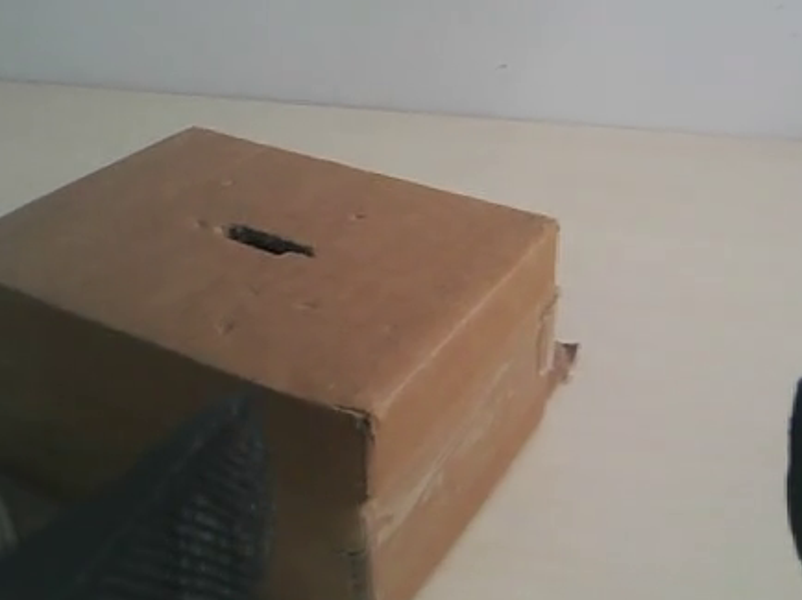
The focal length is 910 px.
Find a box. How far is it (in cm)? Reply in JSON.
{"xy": [259, 344], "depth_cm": 28.9}
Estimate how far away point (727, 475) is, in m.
0.39
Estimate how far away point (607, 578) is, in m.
0.34
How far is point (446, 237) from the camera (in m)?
0.35
